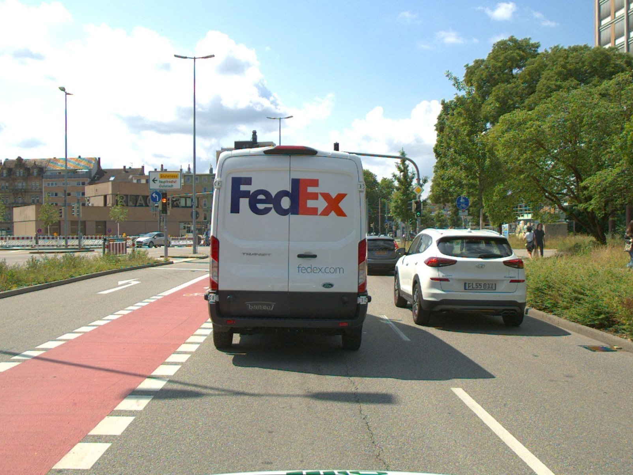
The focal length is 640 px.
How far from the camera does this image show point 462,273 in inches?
415

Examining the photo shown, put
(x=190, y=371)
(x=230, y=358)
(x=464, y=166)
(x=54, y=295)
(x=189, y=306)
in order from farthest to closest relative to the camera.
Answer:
(x=464, y=166)
(x=54, y=295)
(x=189, y=306)
(x=230, y=358)
(x=190, y=371)

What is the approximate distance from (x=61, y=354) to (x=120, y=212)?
221 ft

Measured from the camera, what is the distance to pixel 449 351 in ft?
28.2

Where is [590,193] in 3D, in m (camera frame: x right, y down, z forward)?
(11.81, -1.81, 27.77)

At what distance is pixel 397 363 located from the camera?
305 inches

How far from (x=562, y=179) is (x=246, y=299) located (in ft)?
96.6

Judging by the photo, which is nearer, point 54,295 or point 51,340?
point 51,340

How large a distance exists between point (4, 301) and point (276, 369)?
852 centimetres

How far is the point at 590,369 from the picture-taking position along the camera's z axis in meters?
7.59

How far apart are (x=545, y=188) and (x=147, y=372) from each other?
1117 inches

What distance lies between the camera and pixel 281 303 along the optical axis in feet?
24.7

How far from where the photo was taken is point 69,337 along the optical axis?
9307 mm

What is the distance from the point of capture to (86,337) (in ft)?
30.1

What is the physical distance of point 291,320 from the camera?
24.5ft

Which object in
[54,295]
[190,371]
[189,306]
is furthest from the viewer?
[54,295]

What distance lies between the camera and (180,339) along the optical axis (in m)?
9.16

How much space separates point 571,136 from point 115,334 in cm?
3086

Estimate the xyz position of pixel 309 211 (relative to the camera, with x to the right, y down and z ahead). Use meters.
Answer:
(-0.08, -0.30, 7.63)

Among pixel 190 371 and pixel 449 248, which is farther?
pixel 449 248

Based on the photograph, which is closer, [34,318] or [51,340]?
[51,340]

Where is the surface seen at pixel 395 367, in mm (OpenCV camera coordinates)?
(928, 1470, 7608)

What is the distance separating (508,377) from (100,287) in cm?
1268
